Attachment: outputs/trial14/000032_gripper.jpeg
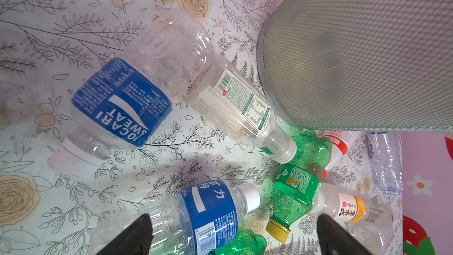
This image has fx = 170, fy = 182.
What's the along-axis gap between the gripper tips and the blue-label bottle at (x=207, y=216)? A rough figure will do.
Roughly 48 millimeters ahead of the tips.
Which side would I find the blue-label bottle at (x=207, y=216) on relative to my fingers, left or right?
That's left.
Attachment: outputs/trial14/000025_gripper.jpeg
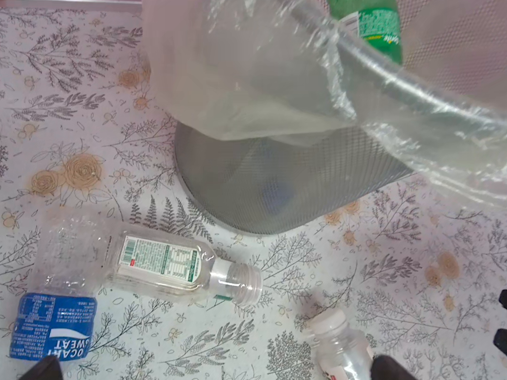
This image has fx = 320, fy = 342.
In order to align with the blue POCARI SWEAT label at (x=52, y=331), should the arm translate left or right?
Left for the blue POCARI SWEAT label at (x=52, y=331).
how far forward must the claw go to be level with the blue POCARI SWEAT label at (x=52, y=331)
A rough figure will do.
121 millimeters in the pointing direction.
